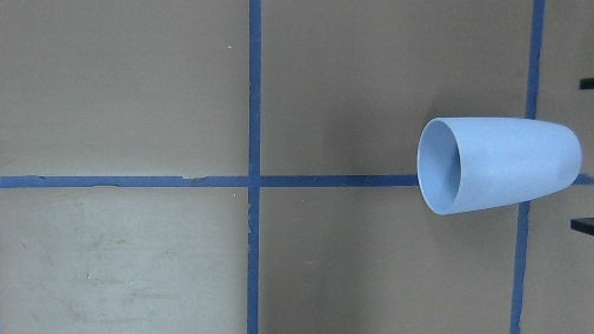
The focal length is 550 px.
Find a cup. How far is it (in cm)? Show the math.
Position in the image: (478, 164)
Edge pixels: (499, 118), (499, 205)
Span in pixels = 205 − 118 = 87 px
Actual span ≈ 6.8 cm
Depth = focal length × actual span ÷ span in pixels = 550 × 6.8 ÷ 87 = 43.0 cm
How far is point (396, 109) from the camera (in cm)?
47.8
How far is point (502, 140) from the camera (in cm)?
41.6
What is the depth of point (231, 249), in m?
0.50
